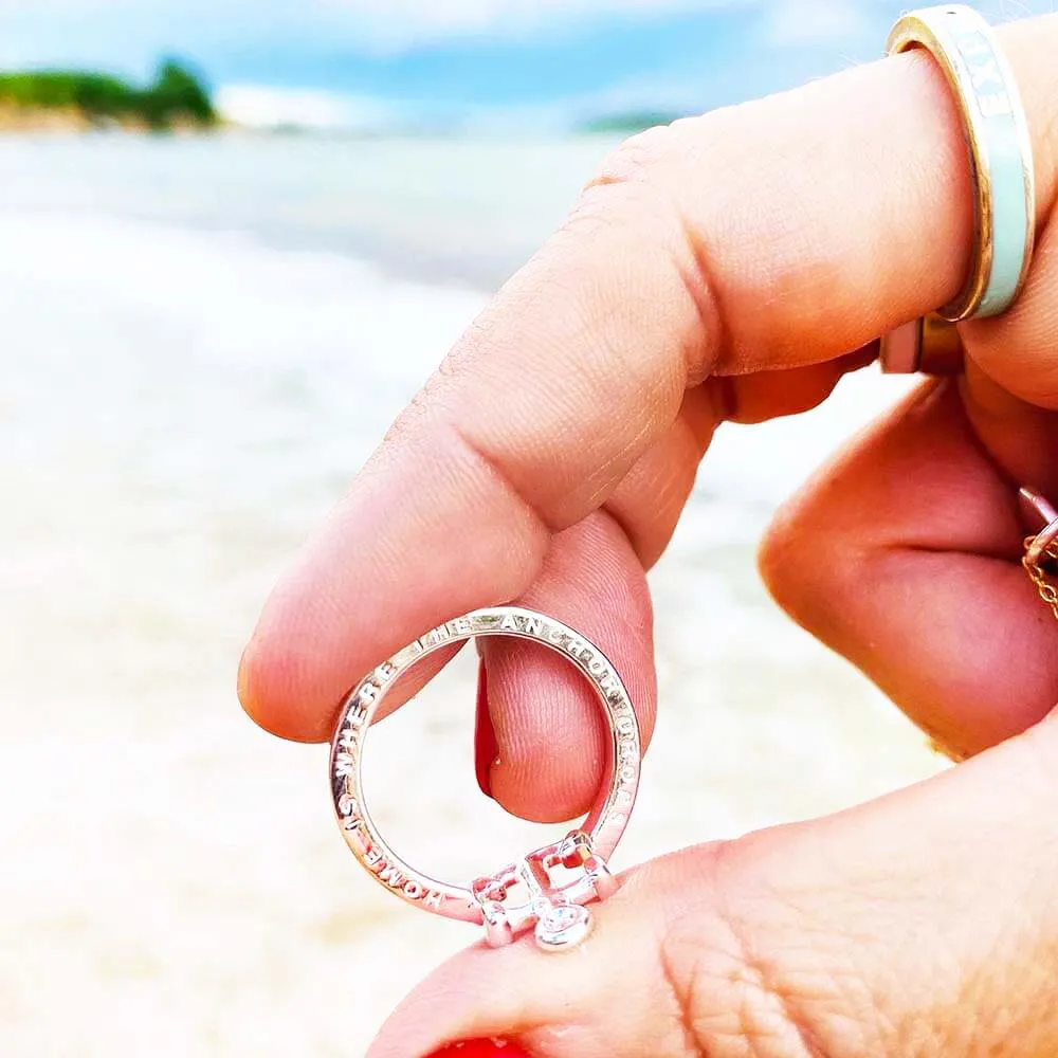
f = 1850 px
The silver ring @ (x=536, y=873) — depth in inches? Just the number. 4.9
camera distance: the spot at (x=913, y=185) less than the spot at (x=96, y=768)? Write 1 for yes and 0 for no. 1
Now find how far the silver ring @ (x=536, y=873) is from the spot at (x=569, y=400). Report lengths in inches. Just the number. 1.2
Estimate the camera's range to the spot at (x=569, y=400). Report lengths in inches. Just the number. 4.8
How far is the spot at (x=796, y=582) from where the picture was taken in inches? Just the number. 6.3
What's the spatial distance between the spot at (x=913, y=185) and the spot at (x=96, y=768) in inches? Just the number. 4.1
